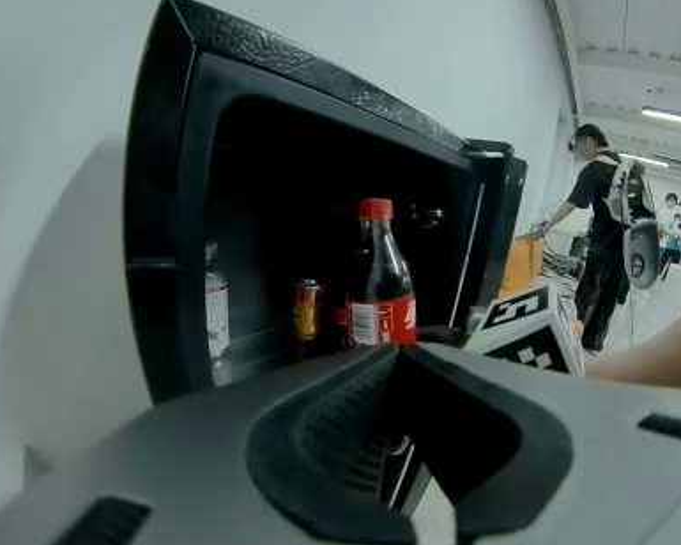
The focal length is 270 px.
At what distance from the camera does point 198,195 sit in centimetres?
11.1

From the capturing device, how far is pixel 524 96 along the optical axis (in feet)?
4.121

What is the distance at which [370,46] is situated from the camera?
0.532 meters

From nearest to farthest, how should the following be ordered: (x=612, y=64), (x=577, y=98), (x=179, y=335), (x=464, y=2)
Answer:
1. (x=179, y=335)
2. (x=464, y=2)
3. (x=612, y=64)
4. (x=577, y=98)

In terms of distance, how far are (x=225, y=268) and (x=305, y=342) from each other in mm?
200

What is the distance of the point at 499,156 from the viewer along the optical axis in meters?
0.283

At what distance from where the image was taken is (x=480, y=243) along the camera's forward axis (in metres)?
0.334

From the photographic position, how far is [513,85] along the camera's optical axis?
1.101 m

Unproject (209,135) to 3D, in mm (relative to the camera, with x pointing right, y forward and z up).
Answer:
(-59, 103, 56)

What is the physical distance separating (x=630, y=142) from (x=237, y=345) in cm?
618.4

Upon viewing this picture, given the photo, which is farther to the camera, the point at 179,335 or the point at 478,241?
the point at 478,241

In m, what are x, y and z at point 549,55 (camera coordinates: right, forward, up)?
(1.777, 1.385, 1.876)

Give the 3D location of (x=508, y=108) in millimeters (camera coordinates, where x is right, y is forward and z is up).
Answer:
(943, 1140, 927)

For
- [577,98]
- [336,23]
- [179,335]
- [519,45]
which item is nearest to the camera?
[179,335]

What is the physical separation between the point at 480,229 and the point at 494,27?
4.317ft

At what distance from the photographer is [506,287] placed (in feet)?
4.842

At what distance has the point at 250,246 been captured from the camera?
48.4cm

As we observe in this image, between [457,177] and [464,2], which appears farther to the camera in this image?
[464,2]

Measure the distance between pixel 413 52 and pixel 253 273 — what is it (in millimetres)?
762

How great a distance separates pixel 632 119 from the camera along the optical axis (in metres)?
2.090

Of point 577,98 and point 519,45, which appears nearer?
point 519,45

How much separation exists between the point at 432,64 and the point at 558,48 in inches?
98.75

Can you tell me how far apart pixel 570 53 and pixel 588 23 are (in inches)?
15.55
